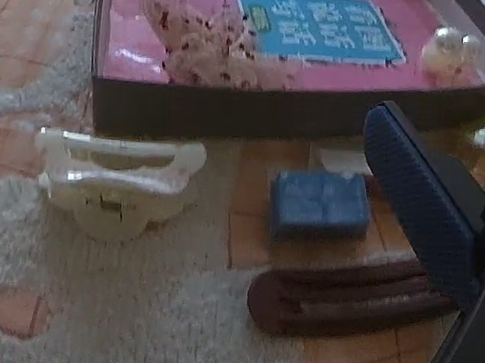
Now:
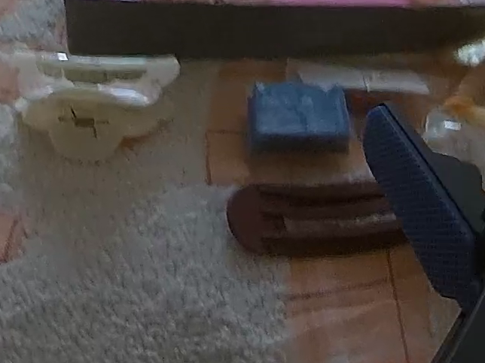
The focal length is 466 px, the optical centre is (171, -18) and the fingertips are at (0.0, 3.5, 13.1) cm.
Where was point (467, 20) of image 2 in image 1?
[484, 100]
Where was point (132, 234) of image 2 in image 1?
[155, 316]
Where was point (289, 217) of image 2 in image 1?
[305, 300]
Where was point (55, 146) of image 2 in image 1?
[80, 225]
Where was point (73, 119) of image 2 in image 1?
[100, 203]
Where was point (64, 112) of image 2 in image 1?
[91, 195]
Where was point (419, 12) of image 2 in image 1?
[439, 94]
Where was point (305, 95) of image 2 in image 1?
[327, 184]
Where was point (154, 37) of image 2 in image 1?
[181, 119]
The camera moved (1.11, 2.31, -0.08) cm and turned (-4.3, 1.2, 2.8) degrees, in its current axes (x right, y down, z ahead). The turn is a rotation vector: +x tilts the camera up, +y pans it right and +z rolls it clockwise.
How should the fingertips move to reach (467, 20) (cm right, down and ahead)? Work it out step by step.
Match in image 1: (484, 100)
Lens distortion: too large to triangulate
Depth ≈ 24.7 cm
Right of the camera ≈ 18.4 cm
Down from the camera ≈ 2.4 cm
Offset = (right, down, depth) - fingertips = (18.4, 2.4, 24.7) - (0.0, 3.5, 13.1) = (18.4, -1.1, 11.6) cm
If I closed now, would that point be between the fingertips? no
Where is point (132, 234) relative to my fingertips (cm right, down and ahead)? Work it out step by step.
Match in image 1: (155, 316)
Lens distortion: too large to triangulate
Depth ≈ 15.4 cm
Right of the camera ≈ -1.5 cm
Down from the camera ≈ 9.4 cm
Offset = (right, down, depth) - fingertips = (-1.5, 9.4, 15.4) - (0.0, 3.5, 13.1) = (-1.5, 5.9, 2.3) cm
If I closed now, would that point be between the fingertips? no
